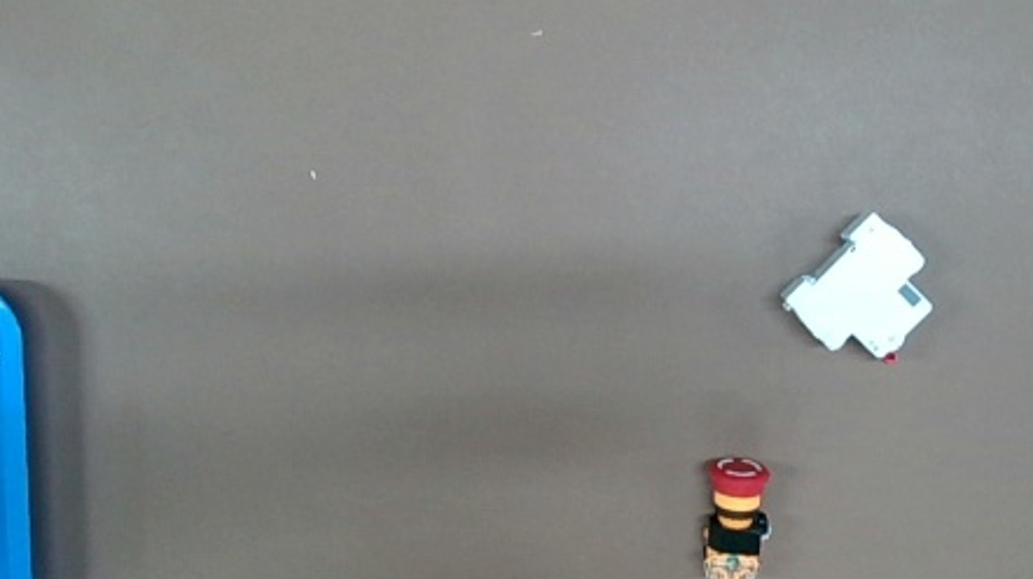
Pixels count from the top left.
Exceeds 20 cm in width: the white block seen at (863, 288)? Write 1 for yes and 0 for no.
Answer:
0
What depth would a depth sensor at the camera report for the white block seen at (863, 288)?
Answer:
about 53.2 cm
